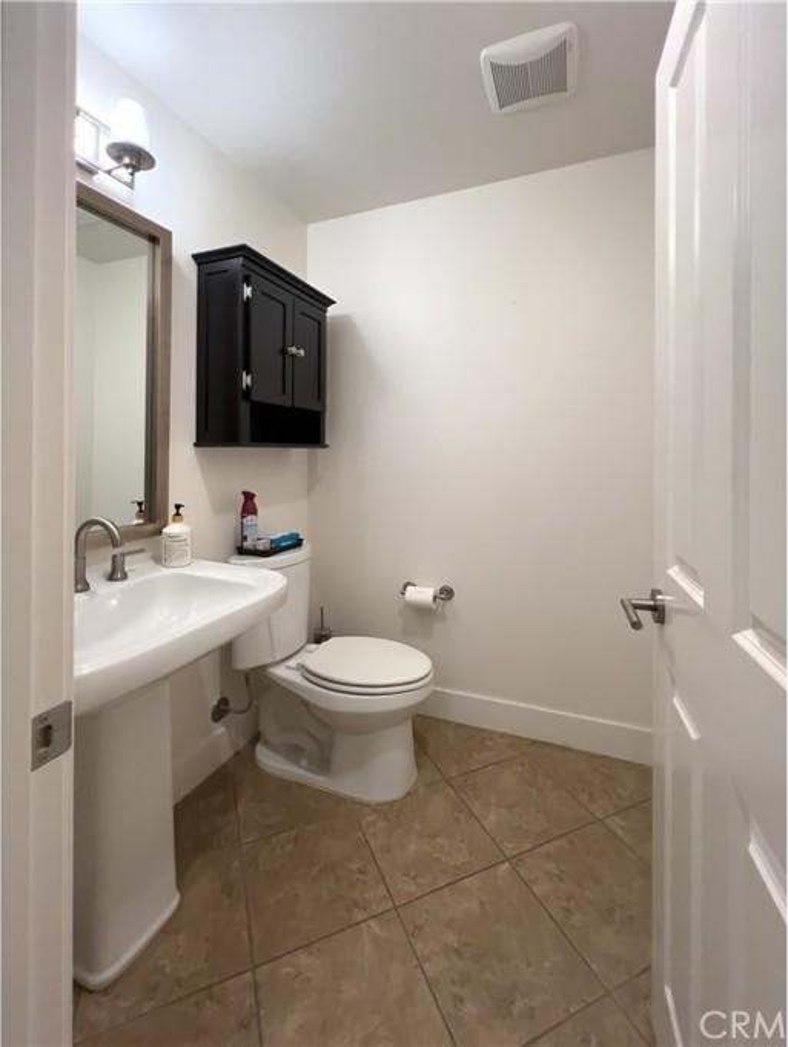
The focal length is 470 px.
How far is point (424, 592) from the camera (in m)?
2.023
